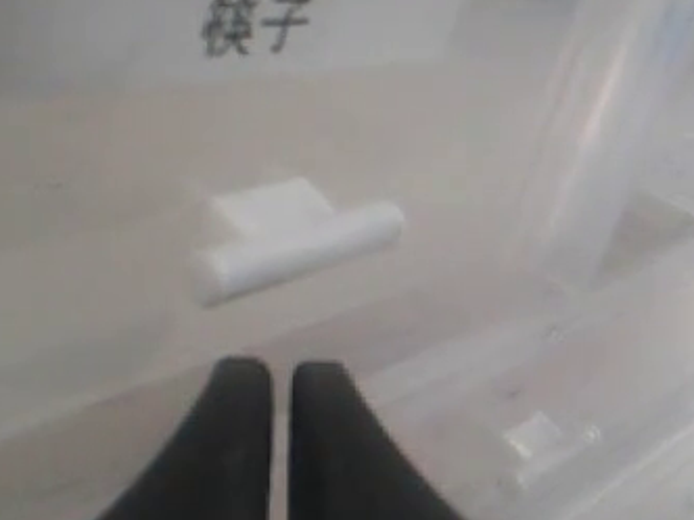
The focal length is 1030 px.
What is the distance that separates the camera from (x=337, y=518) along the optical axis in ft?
0.269

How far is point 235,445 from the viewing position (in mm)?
93

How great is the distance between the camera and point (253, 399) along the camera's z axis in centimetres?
10.3

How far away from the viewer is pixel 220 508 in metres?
0.083

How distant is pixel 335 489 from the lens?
86mm
